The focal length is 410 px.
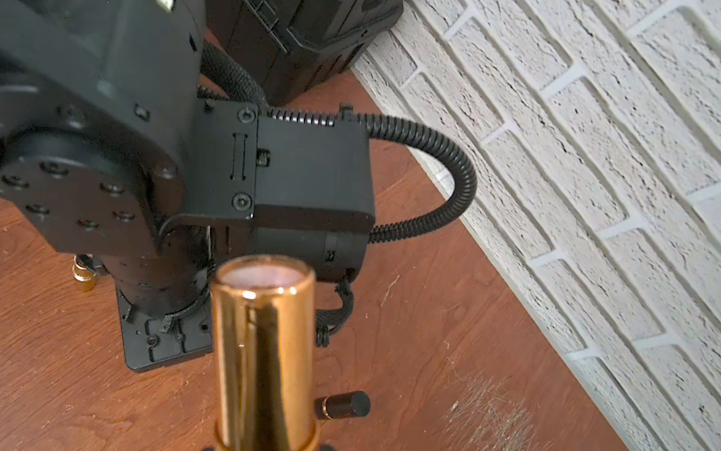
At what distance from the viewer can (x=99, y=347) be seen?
1.066 feet

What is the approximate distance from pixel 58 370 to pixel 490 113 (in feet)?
1.870

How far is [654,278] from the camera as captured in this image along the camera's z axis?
22.60 inches

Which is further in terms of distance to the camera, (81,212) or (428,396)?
(428,396)

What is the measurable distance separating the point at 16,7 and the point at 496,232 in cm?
64.5

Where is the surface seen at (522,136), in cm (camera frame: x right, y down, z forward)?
(19.8, -10.5, 59.0)

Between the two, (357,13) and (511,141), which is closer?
(357,13)

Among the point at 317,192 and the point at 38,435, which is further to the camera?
the point at 38,435

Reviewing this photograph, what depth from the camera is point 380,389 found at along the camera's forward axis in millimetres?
467

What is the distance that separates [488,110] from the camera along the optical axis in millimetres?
602

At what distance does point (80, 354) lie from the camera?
0.315 meters

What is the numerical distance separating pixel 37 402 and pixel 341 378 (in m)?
0.286

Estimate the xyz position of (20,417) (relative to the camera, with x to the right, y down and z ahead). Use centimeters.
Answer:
(-26.8, 14.2, 27.6)

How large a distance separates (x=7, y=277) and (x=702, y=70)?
663 mm

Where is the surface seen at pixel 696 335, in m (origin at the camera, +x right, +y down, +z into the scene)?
(0.380, 0.122, 0.574)

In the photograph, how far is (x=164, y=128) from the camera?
0.109 metres

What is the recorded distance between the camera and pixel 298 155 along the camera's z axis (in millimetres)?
159

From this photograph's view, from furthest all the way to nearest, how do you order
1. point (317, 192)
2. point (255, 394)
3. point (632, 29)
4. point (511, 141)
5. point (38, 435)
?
point (511, 141) > point (632, 29) > point (38, 435) > point (317, 192) > point (255, 394)

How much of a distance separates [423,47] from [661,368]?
19.50 inches

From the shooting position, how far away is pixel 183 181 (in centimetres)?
12.0

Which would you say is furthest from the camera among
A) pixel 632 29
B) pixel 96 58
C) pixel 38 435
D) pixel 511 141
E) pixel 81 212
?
pixel 511 141

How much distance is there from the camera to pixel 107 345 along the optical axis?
0.329m

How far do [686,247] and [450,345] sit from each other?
269 mm
